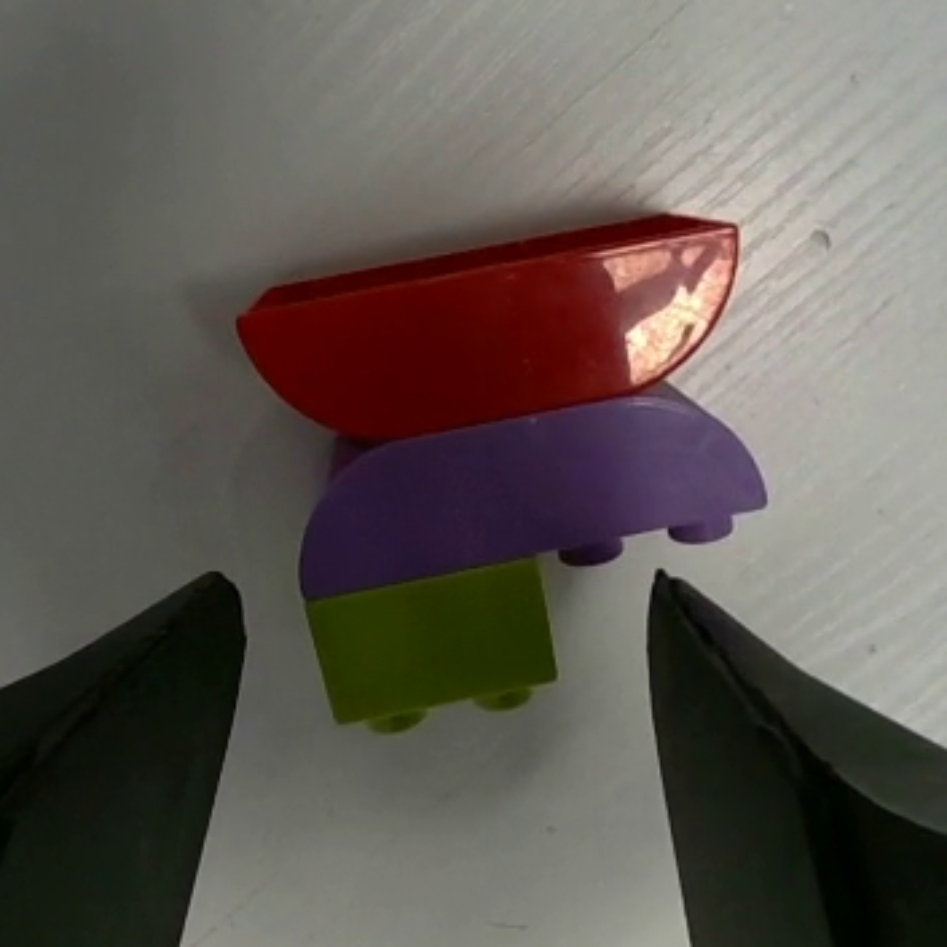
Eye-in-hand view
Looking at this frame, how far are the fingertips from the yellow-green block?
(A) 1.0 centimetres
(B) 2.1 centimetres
(A)
